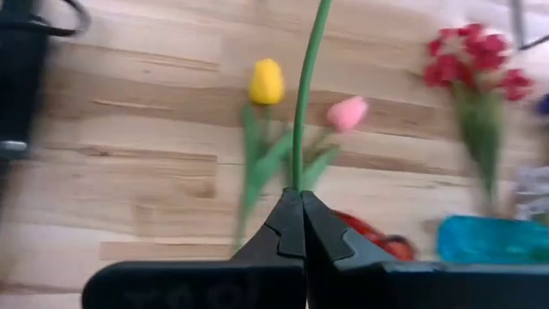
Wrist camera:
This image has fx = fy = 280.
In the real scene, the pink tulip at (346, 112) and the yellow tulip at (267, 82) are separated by 9 cm, point to point.
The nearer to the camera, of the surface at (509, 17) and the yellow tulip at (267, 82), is the yellow tulip at (267, 82).
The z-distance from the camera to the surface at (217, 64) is 30 cm.
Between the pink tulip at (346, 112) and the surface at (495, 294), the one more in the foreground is the surface at (495, 294).
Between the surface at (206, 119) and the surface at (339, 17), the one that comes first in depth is the surface at (206, 119).
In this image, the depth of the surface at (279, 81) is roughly 28 cm.
